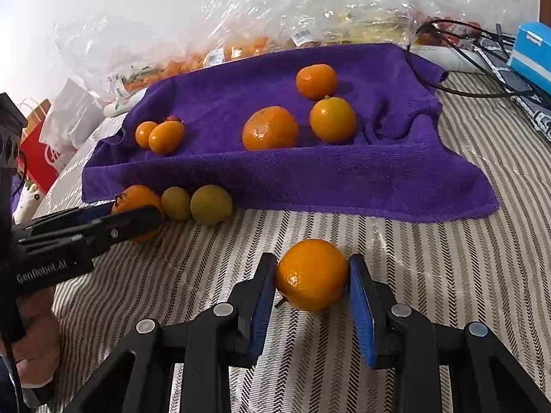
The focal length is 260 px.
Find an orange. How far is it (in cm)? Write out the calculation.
Position in the image: (310, 276)
Edge pixels: (288, 300), (338, 250)
Span in the image = sqrt((338 - 288)**2 + (300 - 250)**2) = 71 px
Actual span ~ 3.1 cm
Depth = focal length * actual span / span in the image = 260 * 3.1 / 71 = 11.4 cm
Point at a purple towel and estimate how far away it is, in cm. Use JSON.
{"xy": [397, 171], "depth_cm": 13.4}
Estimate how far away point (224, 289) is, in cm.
13.6
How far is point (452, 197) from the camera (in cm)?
13.4
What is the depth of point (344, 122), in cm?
17.9
